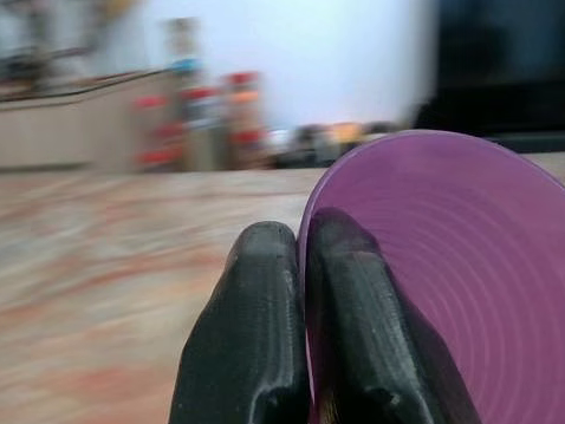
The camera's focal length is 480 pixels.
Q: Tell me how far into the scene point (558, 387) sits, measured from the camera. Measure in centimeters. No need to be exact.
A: 12 centimeters
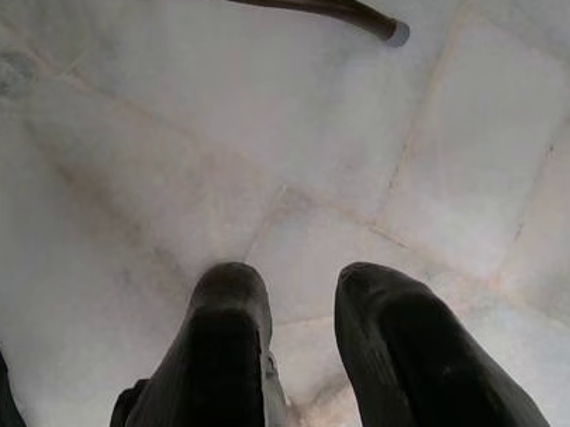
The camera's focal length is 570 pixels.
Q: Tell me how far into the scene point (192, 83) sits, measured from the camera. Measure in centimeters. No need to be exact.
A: 65 centimeters
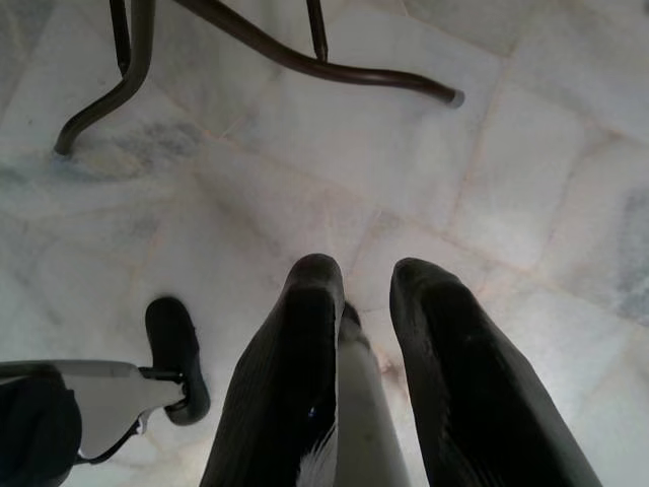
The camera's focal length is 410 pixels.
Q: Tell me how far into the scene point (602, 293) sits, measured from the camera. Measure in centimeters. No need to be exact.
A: 63 centimeters
